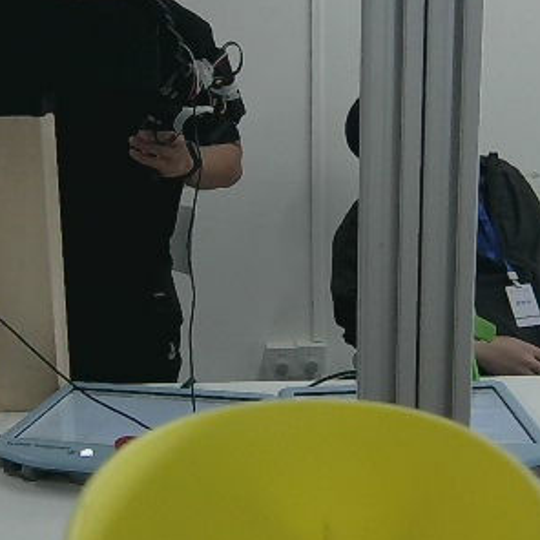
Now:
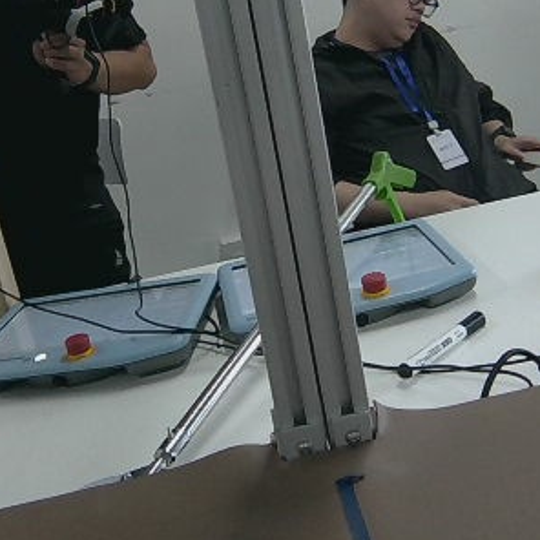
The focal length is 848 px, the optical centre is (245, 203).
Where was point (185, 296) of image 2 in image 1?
[242, 415]
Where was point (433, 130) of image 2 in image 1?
[512, 281]
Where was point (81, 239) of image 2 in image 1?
[139, 325]
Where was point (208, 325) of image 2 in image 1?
hidden
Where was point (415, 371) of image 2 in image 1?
out of view
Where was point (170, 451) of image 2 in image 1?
out of view
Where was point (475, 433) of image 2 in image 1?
out of view
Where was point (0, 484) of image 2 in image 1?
out of view
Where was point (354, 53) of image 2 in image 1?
hidden
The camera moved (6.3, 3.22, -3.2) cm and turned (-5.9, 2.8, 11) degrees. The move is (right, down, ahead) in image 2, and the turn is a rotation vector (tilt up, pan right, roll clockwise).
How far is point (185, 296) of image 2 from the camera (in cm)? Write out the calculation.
In image 1: (242, 415)
Lens distortion: small
With the camera's turn undone = (242, 415) rotated by (5.9, -2.8, -11) degrees = (233, 325)
Disparity in x = 233 - 185 = 48 px
Pixels from centre = 233 - 245 = -12 px
Depth = (focal length * move right - pixels from centre * move ahead) / disparity = (848 * 6.3 - (-12) * (-3.2)) / 48 = (5342.4 - 38.4) / 48 = 5304 / 48 = 110.5 cm
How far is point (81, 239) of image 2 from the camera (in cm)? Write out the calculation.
In image 1: (139, 325)
Lens distortion: small
With the camera's turn undone = (139, 325) rotated by (5.9, -2.8, -11) degrees = (115, 260)
Disparity in x = 115 - 81 = 34 px
Pixels from centre = 115 - 245 = -130 px
Depth = (focal length * move right - pixels from centre * move ahead) / disparity = (848 * 6.3 - (-130) * (-3.2)) / 34 = (5342.4 - 416) / 34 = 4926.4 / 34 = 144.9 cm
